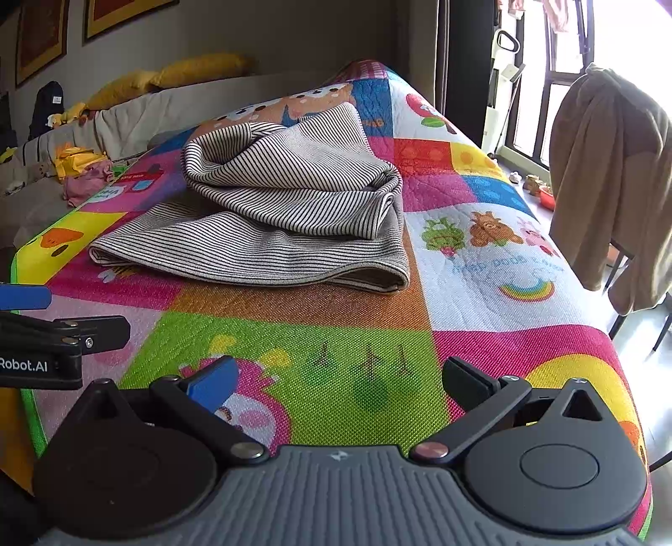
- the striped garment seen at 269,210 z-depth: 11.8 inches
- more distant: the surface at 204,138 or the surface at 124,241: the surface at 204,138
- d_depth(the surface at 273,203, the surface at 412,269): 1.9 inches
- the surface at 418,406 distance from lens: 5.9 inches
